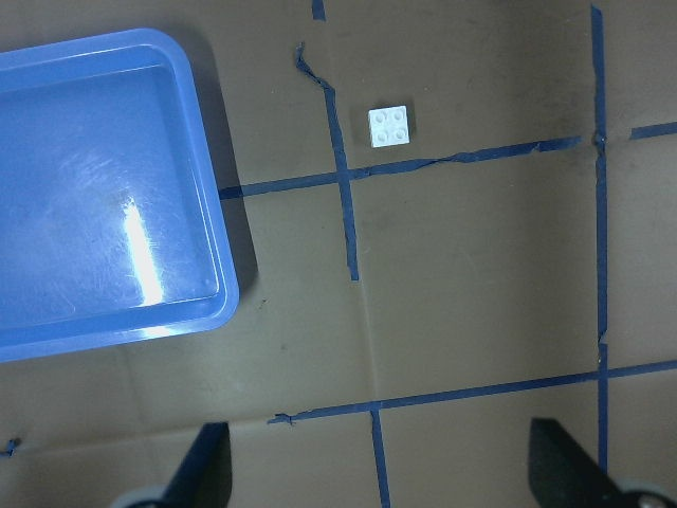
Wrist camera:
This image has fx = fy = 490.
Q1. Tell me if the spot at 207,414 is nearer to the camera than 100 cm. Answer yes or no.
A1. yes

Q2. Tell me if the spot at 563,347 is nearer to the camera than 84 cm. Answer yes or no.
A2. yes

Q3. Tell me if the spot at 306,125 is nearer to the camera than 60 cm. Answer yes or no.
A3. yes

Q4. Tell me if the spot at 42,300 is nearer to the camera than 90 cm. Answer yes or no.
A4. yes

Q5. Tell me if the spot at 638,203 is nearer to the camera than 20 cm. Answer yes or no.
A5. no

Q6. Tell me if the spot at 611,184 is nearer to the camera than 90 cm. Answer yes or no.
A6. yes

